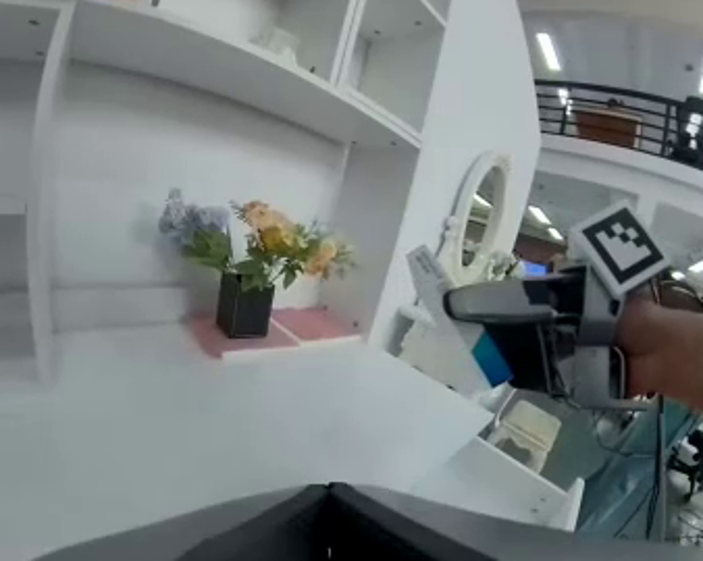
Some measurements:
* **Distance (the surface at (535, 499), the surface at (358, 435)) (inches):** 15.8
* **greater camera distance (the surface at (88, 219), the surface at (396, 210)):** surface at (396, 210)
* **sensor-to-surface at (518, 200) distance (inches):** 80.4
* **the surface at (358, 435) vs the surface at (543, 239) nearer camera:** surface at (358, 435)
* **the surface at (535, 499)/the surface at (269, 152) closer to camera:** surface at (535, 499)
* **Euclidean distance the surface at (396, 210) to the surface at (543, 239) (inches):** 200.2
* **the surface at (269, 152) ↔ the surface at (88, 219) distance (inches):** 16.7
